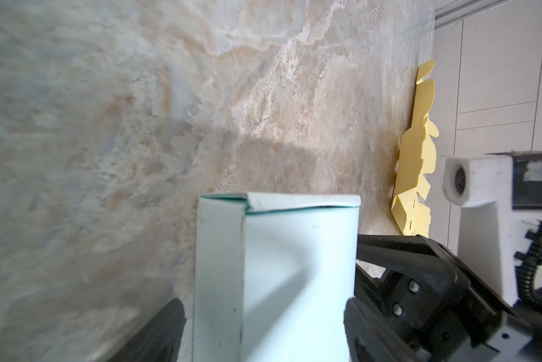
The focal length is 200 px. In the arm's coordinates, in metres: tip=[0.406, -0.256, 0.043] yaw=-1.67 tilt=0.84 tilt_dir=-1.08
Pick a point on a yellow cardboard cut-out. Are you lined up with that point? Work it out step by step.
Yellow cardboard cut-out: at (417, 161)
Spot straight below the gripper: (223, 284)
Gap right in the image ≈ 0.260 m
Gap up in the image ≈ 0.082 m
Image right, in the arm's axes = (cos(yaw), sin(yaw)) = (cos(-1.67), sin(-1.67)) = (-0.099, -0.995)
Image up, in the arm's axes = (-sin(yaw), cos(yaw)) = (0.995, -0.099)
Move = gap right × image right + gap up × image up = 0.260 × (-0.099, -0.995) + 0.082 × (0.995, -0.099) = (0.056, -0.267) m
Goal = tip + move = (0.406, -0.256) + (0.056, -0.267) = (0.462, -0.523) m
Distance to move = √(0.056² + (-0.267)²) = 0.273 m
Lined up (within 0.02 m)? 0.273 ≥ 0.02, so no
